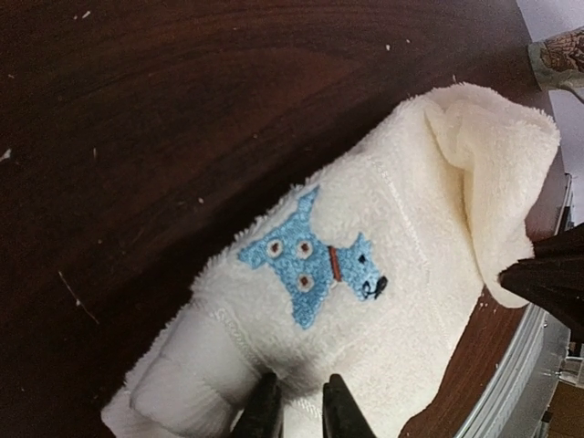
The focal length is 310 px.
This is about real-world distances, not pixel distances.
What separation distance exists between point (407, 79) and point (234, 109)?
96 mm

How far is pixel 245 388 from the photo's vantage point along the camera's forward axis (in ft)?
0.256

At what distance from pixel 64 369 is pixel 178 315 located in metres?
0.040

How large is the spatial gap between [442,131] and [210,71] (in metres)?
0.093

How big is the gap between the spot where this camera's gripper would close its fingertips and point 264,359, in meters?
0.022

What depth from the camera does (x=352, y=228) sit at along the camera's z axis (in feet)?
0.312

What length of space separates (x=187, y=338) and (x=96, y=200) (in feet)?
0.144

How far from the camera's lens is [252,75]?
93mm

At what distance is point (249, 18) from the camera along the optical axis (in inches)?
3.58

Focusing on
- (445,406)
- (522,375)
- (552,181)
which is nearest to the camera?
(445,406)

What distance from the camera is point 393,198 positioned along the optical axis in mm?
104

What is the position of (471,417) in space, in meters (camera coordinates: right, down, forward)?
(0.149, 0.165, 0.204)

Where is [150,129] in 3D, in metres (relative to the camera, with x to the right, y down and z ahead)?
(-0.042, -0.028, 0.077)

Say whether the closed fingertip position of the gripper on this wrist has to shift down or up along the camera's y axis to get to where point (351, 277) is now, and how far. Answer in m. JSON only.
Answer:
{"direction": "up", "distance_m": 0.037}

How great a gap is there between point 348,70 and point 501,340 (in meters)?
0.256

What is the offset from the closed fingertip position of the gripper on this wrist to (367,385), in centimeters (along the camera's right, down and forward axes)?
(2.5, 0.8, 1.4)

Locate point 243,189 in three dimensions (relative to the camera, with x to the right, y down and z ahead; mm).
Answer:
(-17, -12, 93)

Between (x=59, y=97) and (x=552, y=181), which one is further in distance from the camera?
(x=552, y=181)

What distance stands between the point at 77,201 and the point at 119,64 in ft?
0.134

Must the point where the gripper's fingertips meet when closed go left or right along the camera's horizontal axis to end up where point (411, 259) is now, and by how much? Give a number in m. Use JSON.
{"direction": "right", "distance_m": 0.041}

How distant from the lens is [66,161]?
64mm

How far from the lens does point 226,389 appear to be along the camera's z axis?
7.4cm

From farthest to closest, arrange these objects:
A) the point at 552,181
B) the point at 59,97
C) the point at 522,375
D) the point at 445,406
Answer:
the point at 552,181, the point at 522,375, the point at 445,406, the point at 59,97

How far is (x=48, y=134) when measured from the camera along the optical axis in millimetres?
61

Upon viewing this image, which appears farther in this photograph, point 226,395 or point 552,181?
point 552,181

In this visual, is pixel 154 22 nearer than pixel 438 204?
Yes

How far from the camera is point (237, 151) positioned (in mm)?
91
